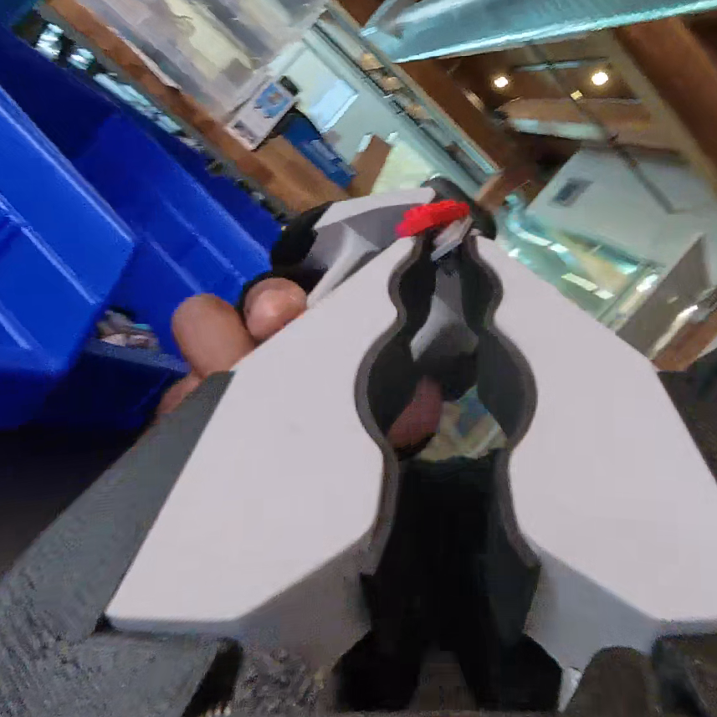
the point at x=439, y=560 camera depth (m):
0.42
point-to-point distance the point at x=439, y=560–the point at x=79, y=262 (m):
0.27
the point at x=135, y=435 camera depth (m):
0.38
the point at x=135, y=435 to the point at x=510, y=669 straight line (m):
0.26
the point at x=79, y=262 vs the point at x=510, y=669 closest:
point at x=79, y=262
more remote of the point at x=644, y=48 and the point at x=9, y=137:
point at x=644, y=48
the point at x=673, y=299 depth value (m):
4.67
distance between the point at x=644, y=48 and the point at x=9, y=137 (m):
4.33
